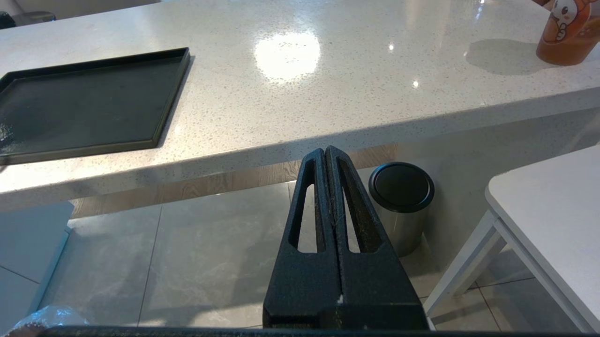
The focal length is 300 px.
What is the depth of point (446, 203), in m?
0.942
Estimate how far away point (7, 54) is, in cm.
66.0
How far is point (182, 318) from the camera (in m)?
1.058
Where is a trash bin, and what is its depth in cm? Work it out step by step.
Pixel: (401, 184)
Opposite edges: (391, 162), (421, 236)
Size in the image = sqrt((421 - 391)^2 + (236 - 162)^2) = 80 px
Real size ≈ 28.2 cm
Depth = focal length * real size / size in the image = 300 * 28.2 / 80 = 105.8 cm
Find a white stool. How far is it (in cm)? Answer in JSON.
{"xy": [540, 218], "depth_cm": 41.4}
